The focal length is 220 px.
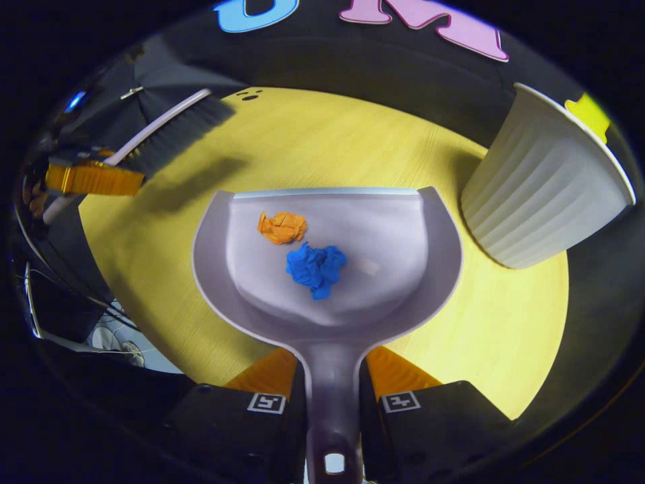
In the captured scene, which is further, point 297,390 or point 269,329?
point 269,329

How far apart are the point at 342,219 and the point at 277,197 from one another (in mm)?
61

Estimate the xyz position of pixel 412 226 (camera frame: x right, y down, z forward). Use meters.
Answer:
(0.077, -0.015, 0.171)

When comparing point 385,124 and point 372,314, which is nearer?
point 372,314

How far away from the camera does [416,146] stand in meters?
0.267

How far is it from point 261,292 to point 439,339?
15.4 cm

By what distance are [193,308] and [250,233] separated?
3.92 inches

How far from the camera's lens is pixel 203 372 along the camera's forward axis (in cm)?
13.8

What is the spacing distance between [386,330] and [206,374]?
0.163 meters

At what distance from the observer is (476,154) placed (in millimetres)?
271

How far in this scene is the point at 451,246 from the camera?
0.137m

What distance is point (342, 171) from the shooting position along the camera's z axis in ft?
0.780

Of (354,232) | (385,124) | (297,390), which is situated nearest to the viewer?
(297,390)

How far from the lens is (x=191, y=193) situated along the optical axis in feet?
0.771

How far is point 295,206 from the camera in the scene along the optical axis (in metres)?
0.184

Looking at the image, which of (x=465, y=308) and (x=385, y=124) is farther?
(x=385, y=124)

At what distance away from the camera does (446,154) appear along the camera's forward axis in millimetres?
259

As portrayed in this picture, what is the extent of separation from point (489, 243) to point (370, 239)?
133mm

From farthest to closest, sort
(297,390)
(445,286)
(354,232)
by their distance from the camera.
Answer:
(354,232) → (445,286) → (297,390)

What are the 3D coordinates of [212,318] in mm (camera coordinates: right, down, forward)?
(-99, 76, 163)

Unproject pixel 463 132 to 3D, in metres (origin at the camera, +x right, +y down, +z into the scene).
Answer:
(0.271, -0.247, 0.300)

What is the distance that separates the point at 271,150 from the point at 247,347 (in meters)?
0.264

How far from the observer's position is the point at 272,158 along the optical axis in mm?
254
